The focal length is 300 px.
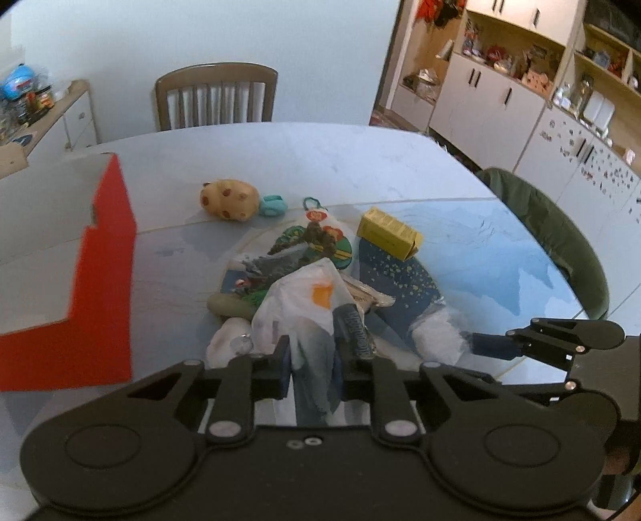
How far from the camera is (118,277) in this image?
238 millimetres

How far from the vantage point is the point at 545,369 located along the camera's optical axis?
0.275 m

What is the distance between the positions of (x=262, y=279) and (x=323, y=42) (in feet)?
3.940

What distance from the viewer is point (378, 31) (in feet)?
3.201

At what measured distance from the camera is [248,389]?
77 mm

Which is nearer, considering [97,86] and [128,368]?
[128,368]

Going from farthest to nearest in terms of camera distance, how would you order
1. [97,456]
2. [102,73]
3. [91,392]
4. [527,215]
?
[102,73], [527,215], [91,392], [97,456]

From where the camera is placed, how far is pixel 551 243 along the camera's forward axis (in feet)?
1.667

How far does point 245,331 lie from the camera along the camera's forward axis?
23.8cm

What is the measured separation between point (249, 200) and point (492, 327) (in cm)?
32.5

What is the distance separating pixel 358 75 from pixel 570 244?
3.710 ft

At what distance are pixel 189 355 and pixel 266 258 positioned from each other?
111mm

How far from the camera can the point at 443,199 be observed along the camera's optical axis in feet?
1.553

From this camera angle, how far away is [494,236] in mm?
434

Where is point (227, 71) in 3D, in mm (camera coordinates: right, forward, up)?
(-308, 850, 715)

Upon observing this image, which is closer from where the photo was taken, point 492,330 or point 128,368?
point 128,368

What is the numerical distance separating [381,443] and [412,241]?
307 mm

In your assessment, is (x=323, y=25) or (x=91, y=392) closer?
(x=91, y=392)

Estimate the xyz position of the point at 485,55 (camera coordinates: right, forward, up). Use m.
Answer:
(1.488, 1.749, 1.894)

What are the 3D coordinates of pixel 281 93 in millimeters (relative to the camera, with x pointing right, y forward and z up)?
(-139, 1104, 766)

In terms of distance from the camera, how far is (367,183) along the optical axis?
46.0 cm

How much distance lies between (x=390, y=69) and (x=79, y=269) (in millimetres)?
3305

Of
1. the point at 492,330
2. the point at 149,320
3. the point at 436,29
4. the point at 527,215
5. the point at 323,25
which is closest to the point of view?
the point at 149,320
